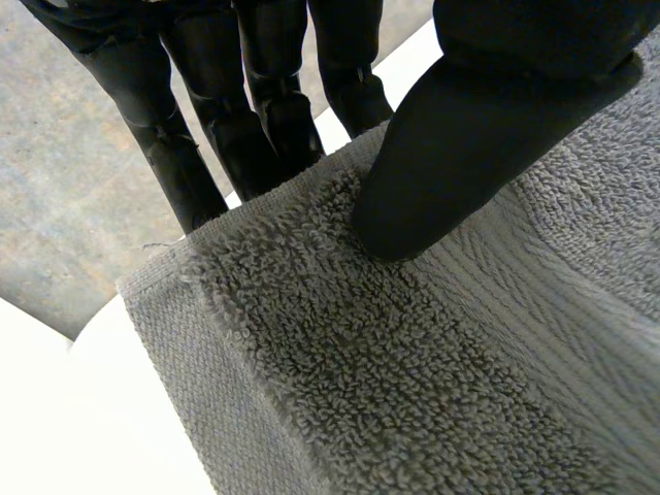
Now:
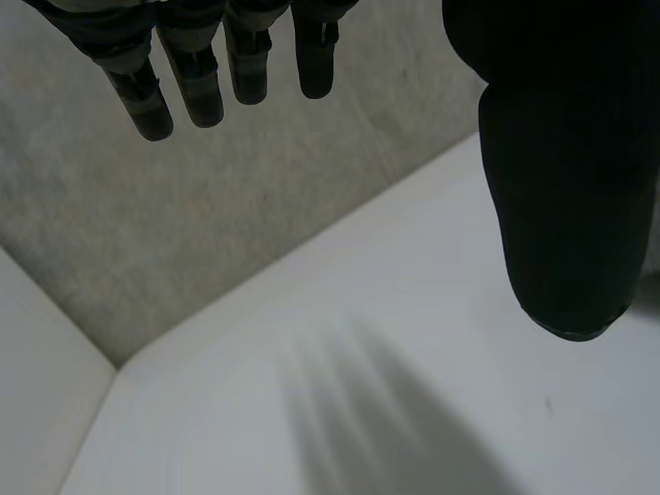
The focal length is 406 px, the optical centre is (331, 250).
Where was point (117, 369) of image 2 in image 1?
[73, 341]
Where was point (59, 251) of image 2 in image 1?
out of view
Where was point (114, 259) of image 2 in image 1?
[34, 213]
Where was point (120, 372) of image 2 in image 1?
[75, 342]
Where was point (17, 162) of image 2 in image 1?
out of view
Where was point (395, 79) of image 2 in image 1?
out of view
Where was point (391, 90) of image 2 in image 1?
out of view
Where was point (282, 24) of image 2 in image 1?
out of view
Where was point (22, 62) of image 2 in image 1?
out of view
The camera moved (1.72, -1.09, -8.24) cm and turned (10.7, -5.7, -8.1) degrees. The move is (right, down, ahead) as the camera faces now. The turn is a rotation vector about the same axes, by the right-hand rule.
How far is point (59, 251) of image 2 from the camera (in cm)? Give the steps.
Same point in image 1: out of view, so can't triangulate
Depth ≈ 61.1 cm
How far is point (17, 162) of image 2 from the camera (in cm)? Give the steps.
Same point in image 1: out of view, so can't triangulate
Depth ≈ 56.9 cm
